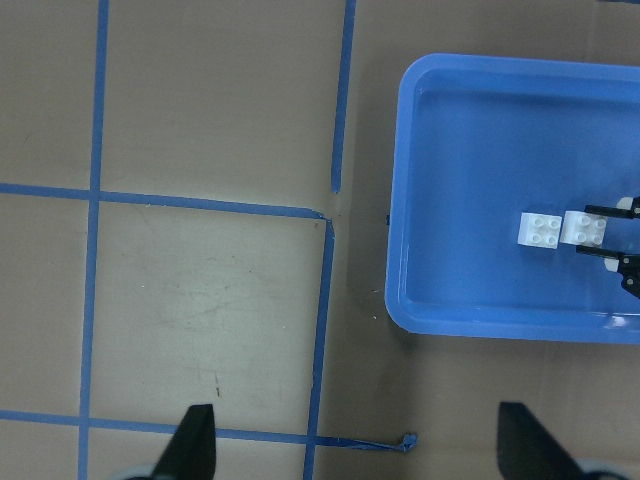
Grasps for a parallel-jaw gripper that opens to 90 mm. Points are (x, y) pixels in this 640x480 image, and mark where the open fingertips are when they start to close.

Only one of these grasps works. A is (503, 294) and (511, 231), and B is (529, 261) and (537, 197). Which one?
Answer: B

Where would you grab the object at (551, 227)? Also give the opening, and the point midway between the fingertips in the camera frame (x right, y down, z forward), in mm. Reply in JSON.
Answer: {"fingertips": [[508, 226], [562, 233]], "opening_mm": 56, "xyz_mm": [216, -12, 470]}

